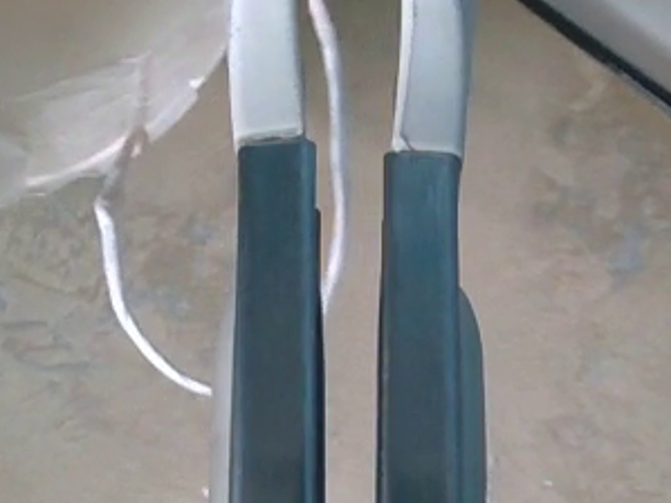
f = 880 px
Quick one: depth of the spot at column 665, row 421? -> about 0.306 m
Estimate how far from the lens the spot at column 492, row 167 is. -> about 0.346 m
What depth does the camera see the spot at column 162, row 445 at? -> about 0.369 m
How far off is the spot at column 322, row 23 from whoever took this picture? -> about 0.376 m
